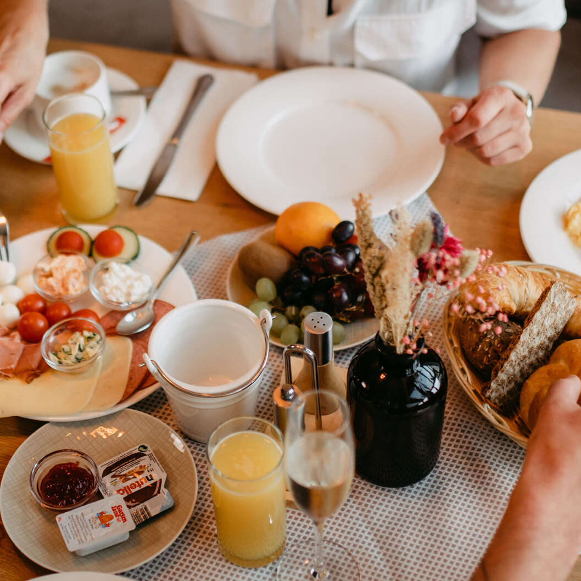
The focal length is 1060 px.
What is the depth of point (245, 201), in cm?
123.3
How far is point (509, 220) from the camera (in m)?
1.181
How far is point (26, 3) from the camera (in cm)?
131.8
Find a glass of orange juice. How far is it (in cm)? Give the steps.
Location: (248, 489)
Edge pixels: (243, 417), (255, 565)
Apparent size = √((255 - 243)² + (565 - 417)²) = 148 px
True size ≈ 12.6 cm
Depth = focal length · true size / apparent size = 1060 · 12.6 / 148 = 90.2 cm
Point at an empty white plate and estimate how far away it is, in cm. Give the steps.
Location: (329, 141)
Edge pixels: (216, 141), (437, 140)
Apparent size = √((437 - 216)² + (141 - 140)²) = 221 px
True size ≈ 26.6 cm
Depth = focal length · true size / apparent size = 1060 · 26.6 / 221 = 127.6 cm
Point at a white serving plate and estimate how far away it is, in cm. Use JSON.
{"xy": [23, 266], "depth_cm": 116.8}
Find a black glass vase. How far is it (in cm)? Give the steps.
Location: (396, 412)
Edge pixels: (393, 347), (397, 486)
Apparent size = √((397 - 393)² + (486 - 347)²) = 139 px
True size ≈ 12.1 cm
Depth = focal length · true size / apparent size = 1060 · 12.1 / 139 = 92.3 cm
